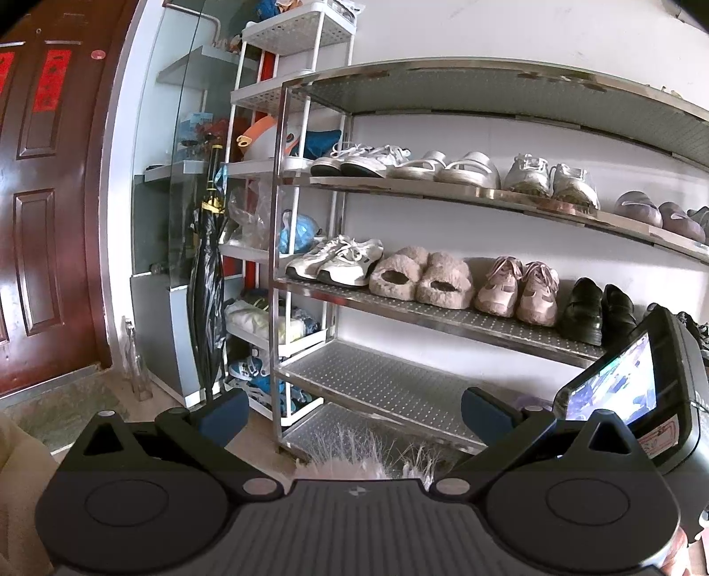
Along the camera's viewing axis, the surface at [582, 232] is 61.0 centimeters out.
The z-distance from the camera to the surface at [281, 398] is 108.2 centimeters.
Measured from the camera, the closer of the surface at [548, 109] and the surface at [284, 356] is the surface at [548, 109].
In the depth comparison of the surface at [161, 322] and the surface at [591, 211], the closer one is the surface at [591, 211].
The direct distance between the surface at [284, 356] and the surface at [281, 398] works out to 20.1 centimeters.
Looking through the camera, the surface at [399, 98] is about 64.9 centimeters away.
